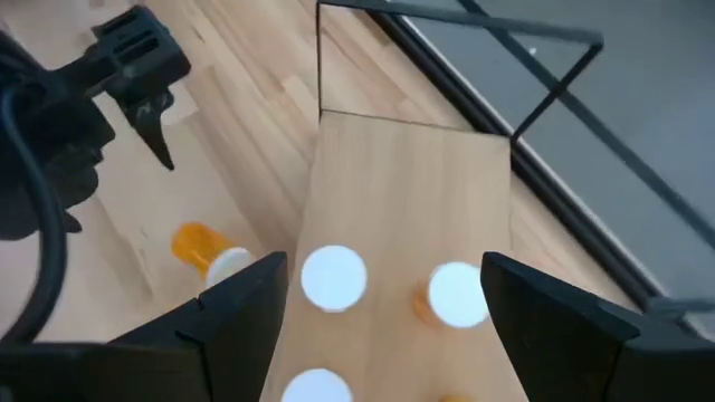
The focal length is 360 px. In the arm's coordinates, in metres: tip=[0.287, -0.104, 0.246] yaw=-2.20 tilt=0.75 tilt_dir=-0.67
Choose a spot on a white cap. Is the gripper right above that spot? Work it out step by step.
White cap: pixel (333, 274)
Going straight down, the gripper lands at: (356, 320)
Gap right in the picture ≈ -0.020 m
Gap up in the picture ≈ 0.024 m
Picture right, in the arm's axes = (cos(yaw), sin(yaw)) = (cos(-2.20), sin(-2.20)) = (-0.589, -0.808)
Picture up, in the arm's axes = (-sin(yaw), cos(yaw)) = (0.808, -0.589)
Move = gap right · picture right + gap up · picture up = -0.020 · (-0.589, -0.808) + 0.024 · (0.808, -0.589) = (0.031, 0.002) m
New position = tip + move = (0.287, -0.104) + (0.031, 0.002) = (0.318, -0.102) m
Distance to move = √(0.031² + 0.002²) = 0.031 m
Lined up (within 0.02 m)? 0.031 ≥ 0.02, so no
